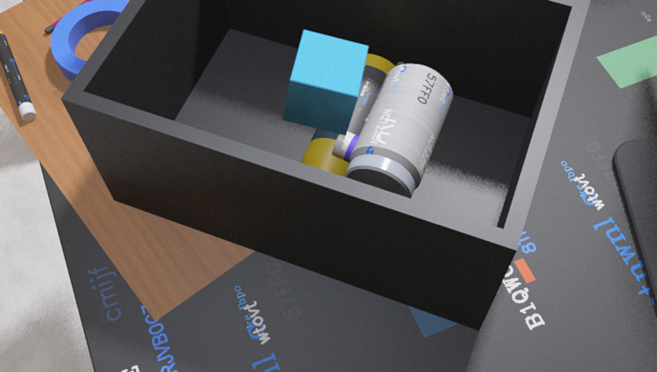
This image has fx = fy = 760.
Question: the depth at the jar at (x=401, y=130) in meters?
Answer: 0.623

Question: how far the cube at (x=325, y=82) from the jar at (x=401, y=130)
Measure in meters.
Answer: 0.079

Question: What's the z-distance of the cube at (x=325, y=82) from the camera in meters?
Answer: 0.645

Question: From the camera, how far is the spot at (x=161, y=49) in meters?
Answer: 0.730

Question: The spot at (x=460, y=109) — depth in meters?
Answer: 0.812

